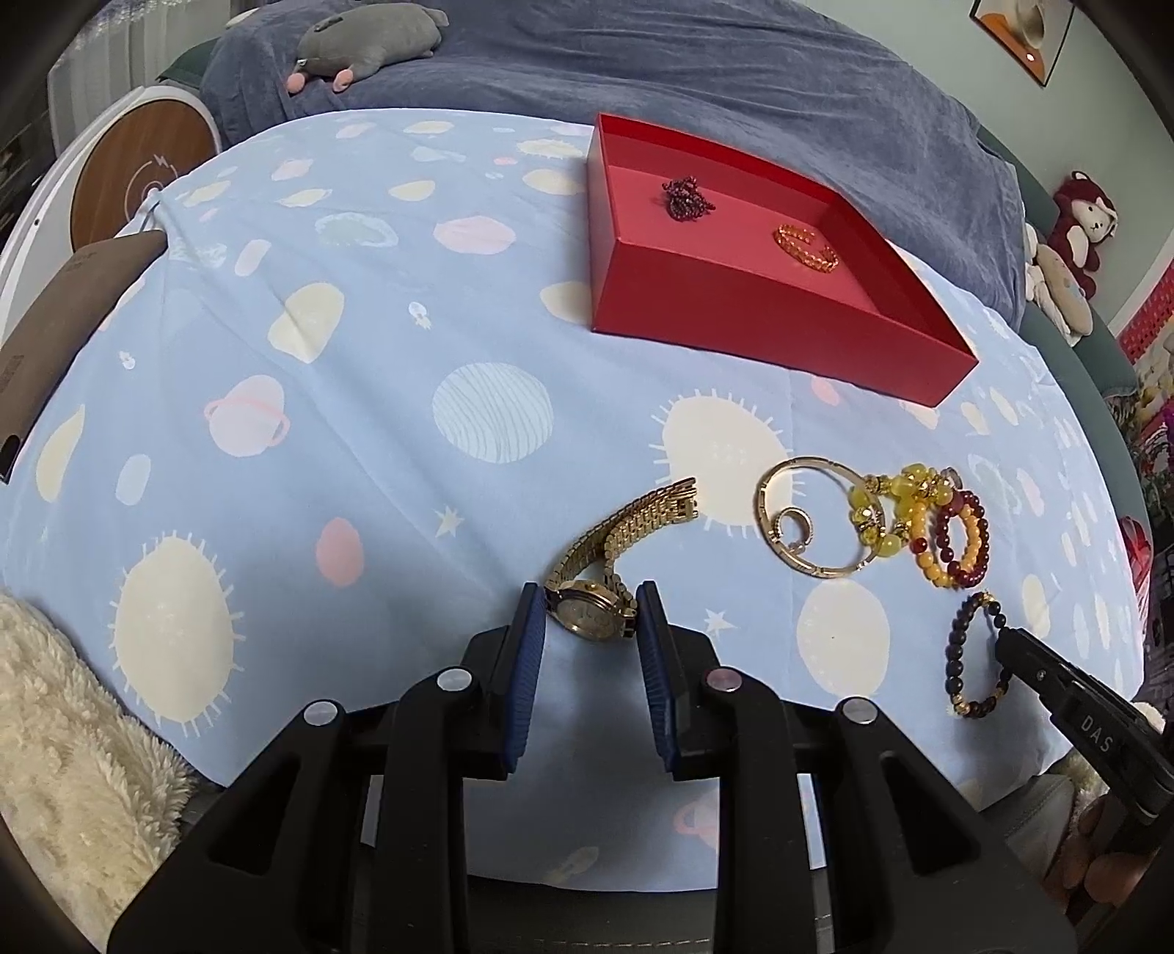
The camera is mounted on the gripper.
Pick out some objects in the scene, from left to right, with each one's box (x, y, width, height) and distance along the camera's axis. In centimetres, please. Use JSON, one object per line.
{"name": "red box", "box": [588, 114, 389, 293], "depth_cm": 17.1}
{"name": "gold ring", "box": [755, 456, 129, 123], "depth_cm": 16.2}
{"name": "gold bangle", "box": [773, 225, 66, 48], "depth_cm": 32.3}

